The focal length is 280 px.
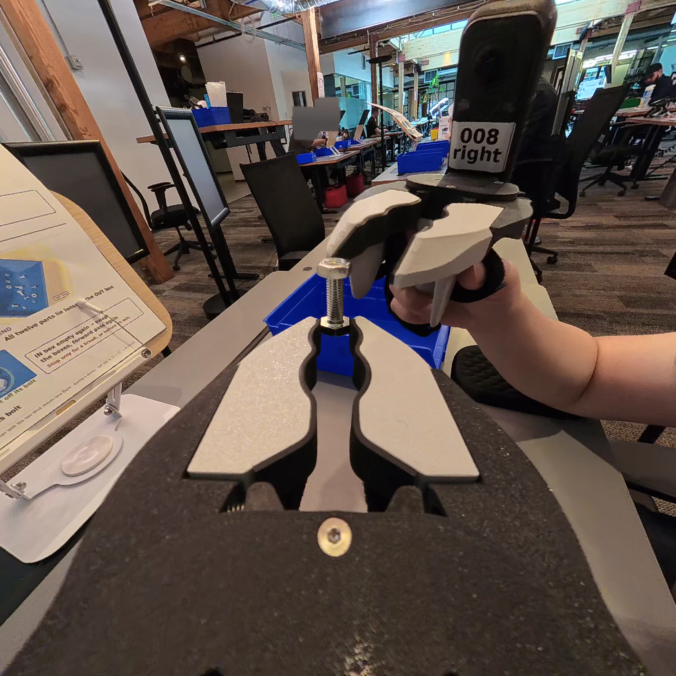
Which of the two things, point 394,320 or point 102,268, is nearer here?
point 102,268

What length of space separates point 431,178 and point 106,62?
19.529 feet

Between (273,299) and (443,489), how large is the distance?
2.460 ft

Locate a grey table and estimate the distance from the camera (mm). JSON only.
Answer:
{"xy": [219, 336], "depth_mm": 653}

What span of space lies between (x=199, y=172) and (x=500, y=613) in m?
1.097

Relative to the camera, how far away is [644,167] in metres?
3.545

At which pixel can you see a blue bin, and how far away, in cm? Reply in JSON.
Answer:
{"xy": [289, 314], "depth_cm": 54.9}

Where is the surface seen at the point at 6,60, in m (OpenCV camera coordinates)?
(-3.318, -2.779, 2.839)

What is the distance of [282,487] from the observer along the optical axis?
7.1 cm

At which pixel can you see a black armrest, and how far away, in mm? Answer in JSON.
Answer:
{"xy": [486, 376], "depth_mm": 432}

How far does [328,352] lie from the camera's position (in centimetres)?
47.6

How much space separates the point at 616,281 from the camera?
195.4 centimetres

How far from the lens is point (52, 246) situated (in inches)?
12.95

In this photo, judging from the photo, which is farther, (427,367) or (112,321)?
(112,321)

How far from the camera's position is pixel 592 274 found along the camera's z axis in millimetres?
2069

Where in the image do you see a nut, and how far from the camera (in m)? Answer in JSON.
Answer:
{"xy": [335, 323], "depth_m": 0.132}

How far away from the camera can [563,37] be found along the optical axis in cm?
488.2

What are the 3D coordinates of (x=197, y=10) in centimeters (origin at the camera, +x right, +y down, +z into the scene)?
(-221.7, -517.7, 448.1)

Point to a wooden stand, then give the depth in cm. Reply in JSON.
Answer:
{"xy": [154, 306], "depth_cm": 41.6}

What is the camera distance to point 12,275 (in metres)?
0.298

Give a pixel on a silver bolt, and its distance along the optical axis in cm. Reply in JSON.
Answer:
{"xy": [333, 292], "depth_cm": 12.6}

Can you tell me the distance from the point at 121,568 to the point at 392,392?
69mm

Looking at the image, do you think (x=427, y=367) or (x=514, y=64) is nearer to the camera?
(x=427, y=367)
